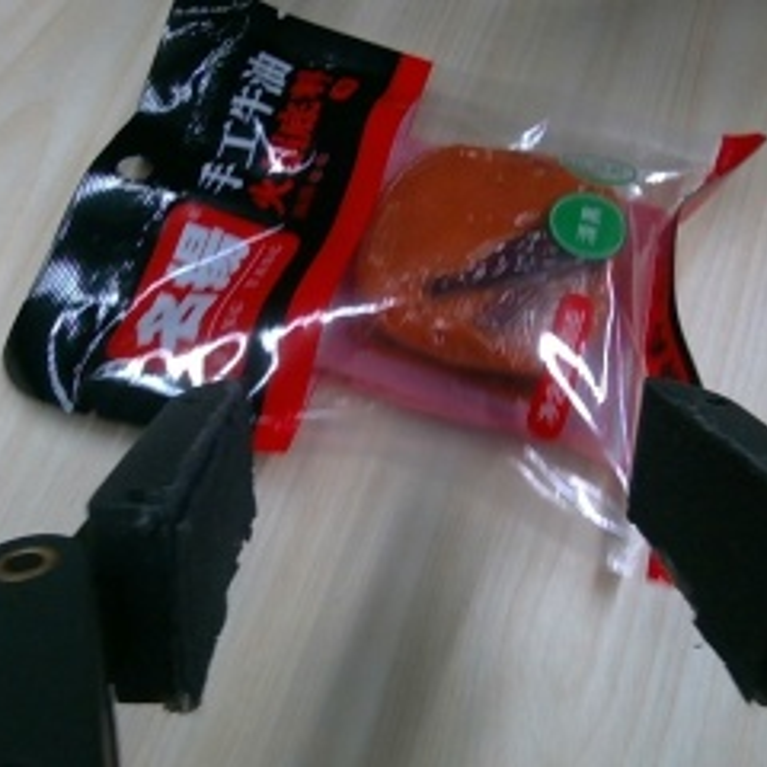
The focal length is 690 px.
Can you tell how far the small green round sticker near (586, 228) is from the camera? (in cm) 15.4 cm.
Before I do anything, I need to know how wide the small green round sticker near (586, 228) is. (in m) 0.018 m.
